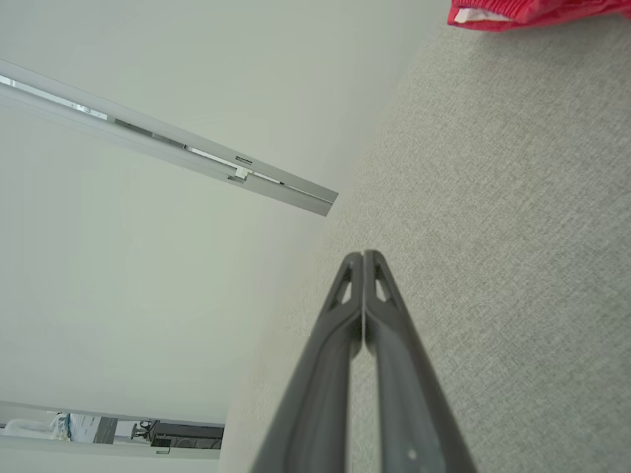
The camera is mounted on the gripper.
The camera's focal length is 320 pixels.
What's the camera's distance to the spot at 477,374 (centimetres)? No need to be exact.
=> 15 cm.
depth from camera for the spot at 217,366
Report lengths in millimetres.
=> 1105 mm.
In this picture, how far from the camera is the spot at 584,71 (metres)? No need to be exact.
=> 0.14 m.
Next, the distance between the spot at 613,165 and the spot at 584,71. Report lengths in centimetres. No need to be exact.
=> 6 cm.
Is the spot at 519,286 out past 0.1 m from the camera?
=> Yes.
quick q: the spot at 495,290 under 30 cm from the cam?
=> Yes.
